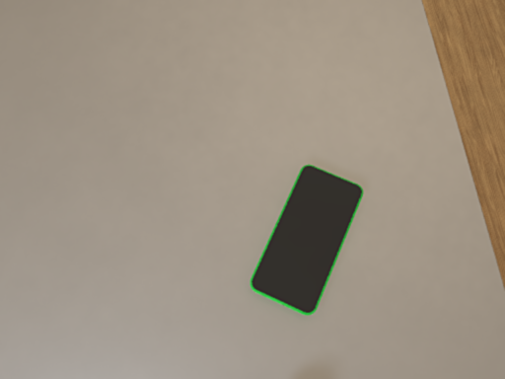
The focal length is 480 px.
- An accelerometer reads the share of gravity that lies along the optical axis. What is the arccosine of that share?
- 18°
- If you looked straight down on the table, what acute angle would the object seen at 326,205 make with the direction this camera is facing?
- 27°
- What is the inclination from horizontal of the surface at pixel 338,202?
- 0°
